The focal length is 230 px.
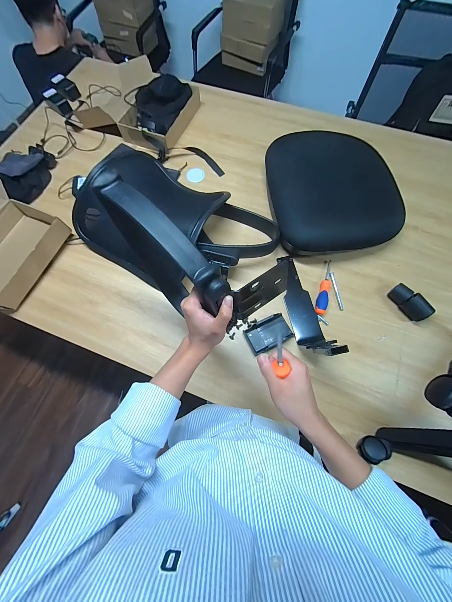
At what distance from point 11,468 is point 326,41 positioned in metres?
3.301

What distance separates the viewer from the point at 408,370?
63.1 cm

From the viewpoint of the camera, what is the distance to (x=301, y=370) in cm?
34.8

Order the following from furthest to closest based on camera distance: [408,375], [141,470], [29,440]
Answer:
[29,440] > [408,375] > [141,470]

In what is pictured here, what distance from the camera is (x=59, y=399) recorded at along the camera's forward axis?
140.4 cm

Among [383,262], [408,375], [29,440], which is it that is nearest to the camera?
[408,375]

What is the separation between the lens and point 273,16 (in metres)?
1.307

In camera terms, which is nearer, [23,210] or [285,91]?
[23,210]

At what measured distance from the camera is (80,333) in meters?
0.688

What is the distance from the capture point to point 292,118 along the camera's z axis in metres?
0.994

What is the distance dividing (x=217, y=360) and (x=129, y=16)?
2.302 metres

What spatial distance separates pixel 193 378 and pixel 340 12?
2.272 m

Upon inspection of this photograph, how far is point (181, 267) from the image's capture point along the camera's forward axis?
1.030ft

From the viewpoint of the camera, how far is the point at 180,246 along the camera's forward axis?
0.318 meters

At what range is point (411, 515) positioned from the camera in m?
0.305

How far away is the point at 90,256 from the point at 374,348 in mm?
932

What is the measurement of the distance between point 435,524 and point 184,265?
1.707 meters

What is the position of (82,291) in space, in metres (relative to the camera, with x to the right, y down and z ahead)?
(-0.453, -0.028, 0.731)

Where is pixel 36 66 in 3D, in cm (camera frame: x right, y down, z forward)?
(-101.5, -125.6, 124.4)

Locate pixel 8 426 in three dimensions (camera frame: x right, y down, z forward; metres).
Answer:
(-1.259, 0.726, 1.347)

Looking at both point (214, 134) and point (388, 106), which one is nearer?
point (214, 134)

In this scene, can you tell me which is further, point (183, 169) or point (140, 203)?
point (183, 169)

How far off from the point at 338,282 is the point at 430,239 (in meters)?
0.370
